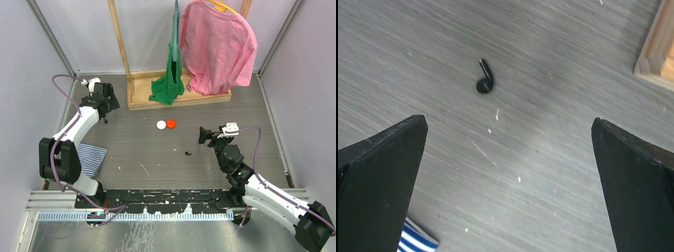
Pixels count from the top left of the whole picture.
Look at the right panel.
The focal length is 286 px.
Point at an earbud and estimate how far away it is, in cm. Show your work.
Location: (485, 80)
Endpoints: (485, 59), (485, 93)
Span in pixels = 93 - 59 = 34 px
Real span ~ 3.1 cm
Depth = focal length * real span / span in pixels = 286 * 3.1 / 34 = 26.1 cm
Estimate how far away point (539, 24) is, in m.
0.267
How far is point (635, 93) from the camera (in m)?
0.271
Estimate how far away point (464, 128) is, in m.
0.272
